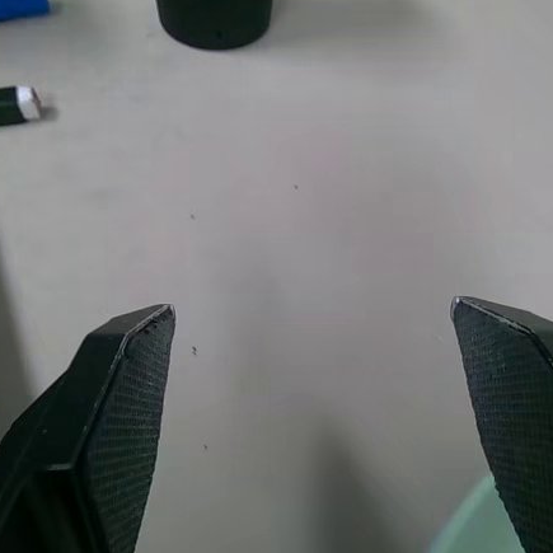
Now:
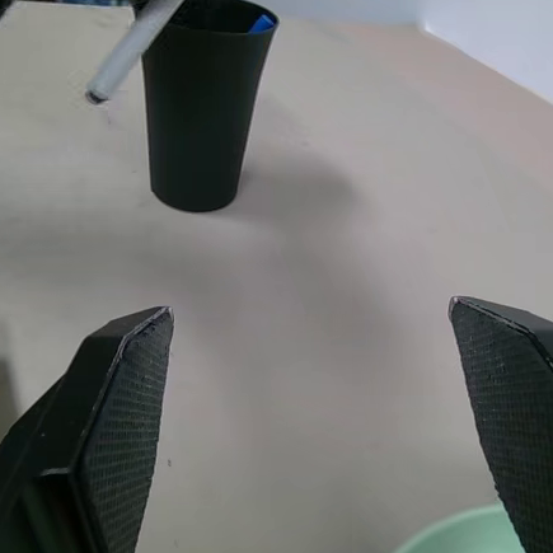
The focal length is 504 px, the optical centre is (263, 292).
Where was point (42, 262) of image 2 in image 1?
[28, 113]
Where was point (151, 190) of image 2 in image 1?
[160, 20]
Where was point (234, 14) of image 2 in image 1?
out of view
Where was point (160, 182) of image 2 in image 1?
[168, 6]
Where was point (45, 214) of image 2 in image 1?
[28, 54]
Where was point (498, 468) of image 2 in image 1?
on the gripper
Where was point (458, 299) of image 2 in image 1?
on the gripper
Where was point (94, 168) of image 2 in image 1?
out of view
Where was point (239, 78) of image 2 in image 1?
out of view
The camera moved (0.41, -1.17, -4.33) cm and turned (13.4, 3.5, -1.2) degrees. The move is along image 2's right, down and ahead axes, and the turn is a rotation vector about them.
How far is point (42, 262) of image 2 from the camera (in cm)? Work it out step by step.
Match in image 1: (28, 113)
Lens distortion: small
With the camera's turn undone = (28, 113) rotated by (-13.4, -3.5, 1.2) degrees = (6, 229)
Parallax in x = 6 - 42 = -36 px
Pixels from centre = 6 - 263 = -257 px
Depth = (focal length · move right - pixels from centre · move ahead) / parallax = (504 · 0.41 - (-257) · (-4.33)) / (-36) = (206.64 - 1112.81) / (-36) = -906.17 / (-36) = 25.2 cm
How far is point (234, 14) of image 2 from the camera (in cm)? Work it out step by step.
Match in image 1: out of view, so can't triangulate
Depth by eye ≈ 28.6 cm
